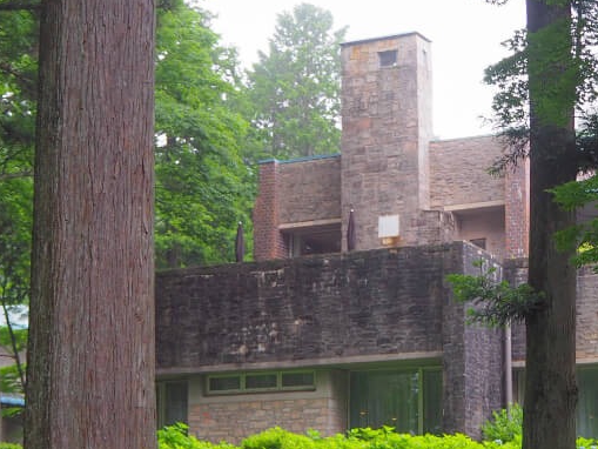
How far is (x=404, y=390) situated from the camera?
79.6ft

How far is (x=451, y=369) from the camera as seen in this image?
874 inches

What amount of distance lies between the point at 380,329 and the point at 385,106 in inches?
391

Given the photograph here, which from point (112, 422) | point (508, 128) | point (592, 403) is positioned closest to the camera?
point (112, 422)

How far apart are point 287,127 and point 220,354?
92.3 feet

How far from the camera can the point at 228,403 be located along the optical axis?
25.4m

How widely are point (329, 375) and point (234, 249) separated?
16.8 m

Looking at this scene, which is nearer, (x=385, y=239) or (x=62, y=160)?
(x=62, y=160)

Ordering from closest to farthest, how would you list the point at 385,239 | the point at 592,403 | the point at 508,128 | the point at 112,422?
the point at 112,422, the point at 508,128, the point at 592,403, the point at 385,239

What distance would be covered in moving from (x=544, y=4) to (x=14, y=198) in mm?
15972

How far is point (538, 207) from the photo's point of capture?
1157 cm

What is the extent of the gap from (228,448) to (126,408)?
40.4 ft

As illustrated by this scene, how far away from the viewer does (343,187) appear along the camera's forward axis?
1274 inches

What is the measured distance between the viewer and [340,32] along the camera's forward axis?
188 feet

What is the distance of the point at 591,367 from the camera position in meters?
22.7

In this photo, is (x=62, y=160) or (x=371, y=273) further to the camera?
(x=371, y=273)

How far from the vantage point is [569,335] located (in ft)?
37.6

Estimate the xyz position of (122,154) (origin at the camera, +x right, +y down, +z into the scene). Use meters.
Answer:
(-0.93, -0.37, 6.50)

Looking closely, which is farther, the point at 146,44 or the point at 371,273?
the point at 371,273

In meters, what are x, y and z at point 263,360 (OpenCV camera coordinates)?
(-0.70, 2.76, 24.65)

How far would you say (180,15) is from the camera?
26.1 meters

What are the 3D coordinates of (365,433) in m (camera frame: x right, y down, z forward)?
(0.92, 2.85, 16.43)

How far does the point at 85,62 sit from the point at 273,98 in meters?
47.9
